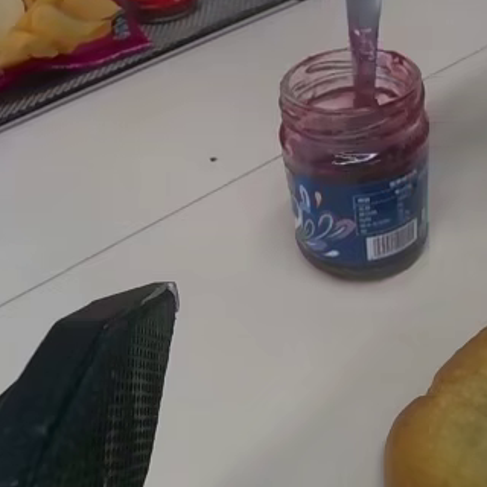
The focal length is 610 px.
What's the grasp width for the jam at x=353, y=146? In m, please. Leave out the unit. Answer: 0.053
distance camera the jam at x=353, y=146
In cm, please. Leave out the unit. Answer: 21.5
